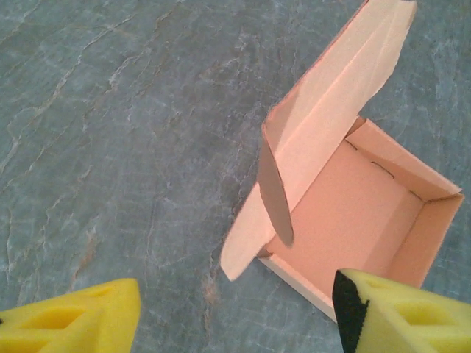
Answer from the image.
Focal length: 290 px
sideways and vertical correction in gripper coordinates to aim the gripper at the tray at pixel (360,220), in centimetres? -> right 11.5, down 7.9
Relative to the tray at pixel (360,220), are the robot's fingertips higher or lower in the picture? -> lower
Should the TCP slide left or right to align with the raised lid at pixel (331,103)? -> right
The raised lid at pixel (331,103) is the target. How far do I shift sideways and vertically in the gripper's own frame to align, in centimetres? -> right 4.8, up 4.2
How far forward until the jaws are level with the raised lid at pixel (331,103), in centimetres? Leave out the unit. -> 7.9
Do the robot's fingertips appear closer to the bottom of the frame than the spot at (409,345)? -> no
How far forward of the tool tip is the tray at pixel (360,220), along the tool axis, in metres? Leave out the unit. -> 0.153
